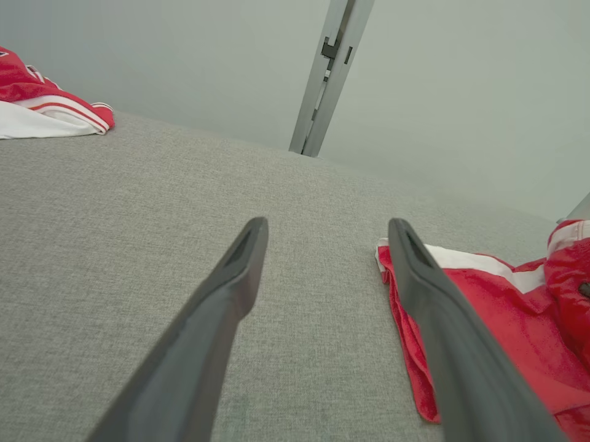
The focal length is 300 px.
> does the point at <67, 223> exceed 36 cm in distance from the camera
no
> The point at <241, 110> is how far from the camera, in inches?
~26.3 in
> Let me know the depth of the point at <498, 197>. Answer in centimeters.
~88.4 cm
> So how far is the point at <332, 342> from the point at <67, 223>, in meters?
~0.203 m
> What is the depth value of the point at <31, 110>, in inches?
~11.7 in
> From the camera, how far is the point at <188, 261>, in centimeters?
~22.1 cm
